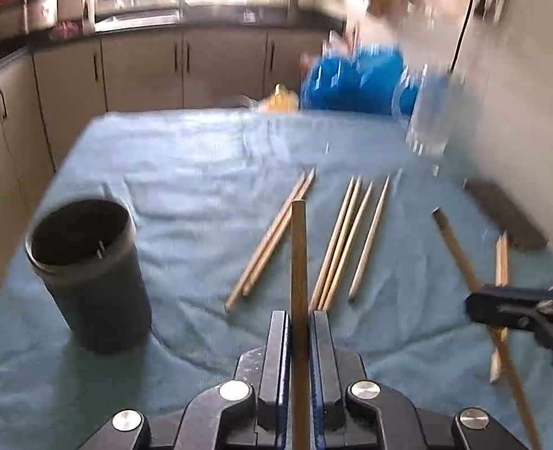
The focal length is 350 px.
Of the dark round holder cup at column 89, row 275 and the blue cloth at column 201, row 170, which one is farther from the camera? Tell me briefly. Farther: the blue cloth
Determine the distance from the point at column 135, row 258 to the blue cloth at column 201, row 170. No need to be exact. Answer in a sentence. That's roughly 251 mm.
How far into the scene is the point at column 209, row 429, counting from the camera? No need to be exact. Tell me briefly. About 66 mm.
Of the wooden chopstick at column 299, row 260 and the point at column 192, row 80, which is a longer way from the camera? Answer in a sentence. The farther one is the point at column 192, row 80.
Which is closer to where the photo was taken from, the point at column 75, row 309 or the point at column 301, row 3? Tell me briefly. Looks like the point at column 75, row 309.
Camera-wise, the point at column 134, row 199 or the point at column 135, row 258, which is closer? Tell me briefly. Should be the point at column 135, row 258.
